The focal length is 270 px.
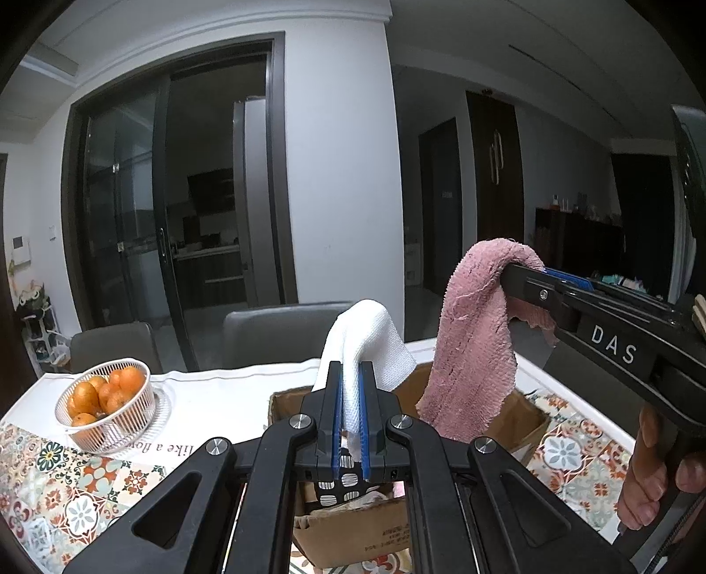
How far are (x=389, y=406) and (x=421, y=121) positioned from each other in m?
3.719

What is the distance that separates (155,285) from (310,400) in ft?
5.489

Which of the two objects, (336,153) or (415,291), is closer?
(336,153)

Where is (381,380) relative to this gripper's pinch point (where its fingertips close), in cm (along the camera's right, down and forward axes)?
(1.6, 0.5, 0.2)

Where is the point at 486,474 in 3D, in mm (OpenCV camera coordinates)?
(36, 46, 54)

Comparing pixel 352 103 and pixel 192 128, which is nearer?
pixel 352 103

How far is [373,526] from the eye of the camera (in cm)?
14.4

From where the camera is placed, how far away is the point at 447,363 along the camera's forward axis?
6.21 inches

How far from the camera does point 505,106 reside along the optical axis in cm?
194.1

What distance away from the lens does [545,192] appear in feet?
7.540

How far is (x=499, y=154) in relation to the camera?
2030 mm

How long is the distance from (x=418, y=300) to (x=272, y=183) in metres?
2.317

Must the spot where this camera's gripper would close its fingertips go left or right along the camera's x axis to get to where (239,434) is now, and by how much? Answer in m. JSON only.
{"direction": "left", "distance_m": 0.179}

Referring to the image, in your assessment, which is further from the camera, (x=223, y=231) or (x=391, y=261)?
(x=223, y=231)

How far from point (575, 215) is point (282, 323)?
348.5 cm

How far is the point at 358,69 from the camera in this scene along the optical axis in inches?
42.24

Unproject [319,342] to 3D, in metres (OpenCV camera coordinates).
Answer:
(-0.072, 0.098, 0.631)

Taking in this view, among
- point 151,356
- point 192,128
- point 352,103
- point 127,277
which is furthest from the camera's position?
point 192,128

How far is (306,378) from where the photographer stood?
0.535 metres

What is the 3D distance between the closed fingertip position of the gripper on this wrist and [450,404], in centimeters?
7.9

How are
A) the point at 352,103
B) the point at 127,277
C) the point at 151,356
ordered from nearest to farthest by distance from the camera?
the point at 151,356 < the point at 352,103 < the point at 127,277

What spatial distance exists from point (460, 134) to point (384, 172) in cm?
165.1

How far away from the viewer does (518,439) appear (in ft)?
0.669

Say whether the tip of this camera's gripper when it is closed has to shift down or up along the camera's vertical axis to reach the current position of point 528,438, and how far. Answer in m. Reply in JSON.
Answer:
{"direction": "down", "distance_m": 0.077}

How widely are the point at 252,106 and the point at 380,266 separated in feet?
3.974

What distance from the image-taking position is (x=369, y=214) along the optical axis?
133.4 cm

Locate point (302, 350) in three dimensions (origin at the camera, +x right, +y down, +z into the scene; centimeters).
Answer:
(-11.1, 11.8, 62.4)
